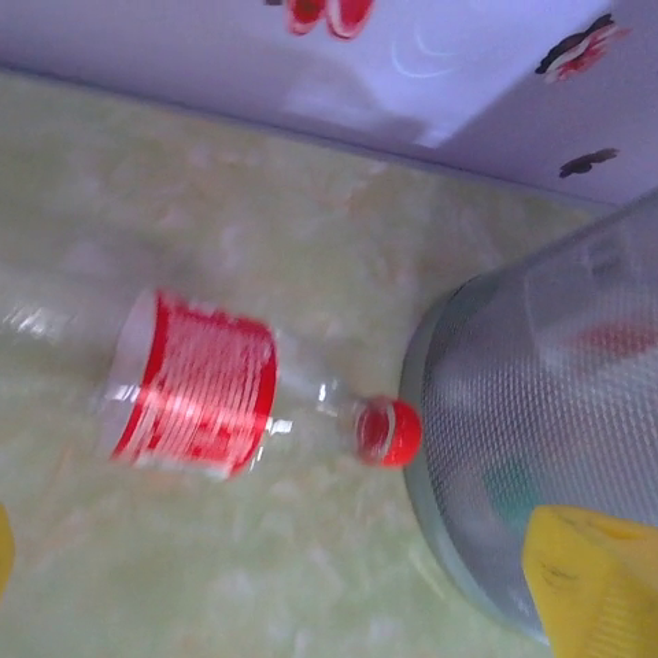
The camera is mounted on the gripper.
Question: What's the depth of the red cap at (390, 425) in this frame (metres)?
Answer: 0.227 m.

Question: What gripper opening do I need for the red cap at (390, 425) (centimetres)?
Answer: 2.8 cm.

